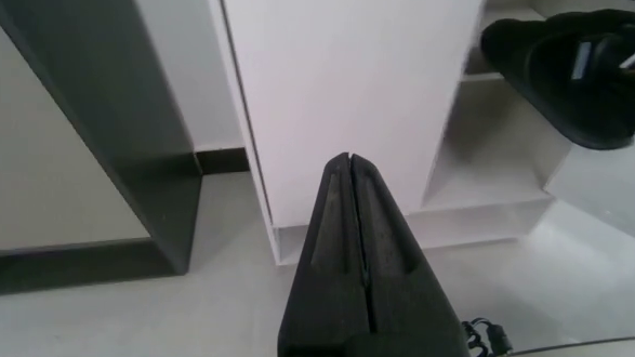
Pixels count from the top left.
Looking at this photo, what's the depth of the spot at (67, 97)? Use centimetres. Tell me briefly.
Somewhere near 33.3 centimeters.

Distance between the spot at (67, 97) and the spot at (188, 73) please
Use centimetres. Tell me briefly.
It comes to 27.7 centimeters.

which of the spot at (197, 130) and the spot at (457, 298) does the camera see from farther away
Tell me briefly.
The farther one is the spot at (197, 130).

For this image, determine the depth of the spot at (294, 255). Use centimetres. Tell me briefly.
Roughly 60.7 centimeters.

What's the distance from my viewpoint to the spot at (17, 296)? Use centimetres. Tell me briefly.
About 58.1 centimeters.

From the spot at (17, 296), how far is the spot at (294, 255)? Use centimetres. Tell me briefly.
My estimate is 46.3 centimeters.

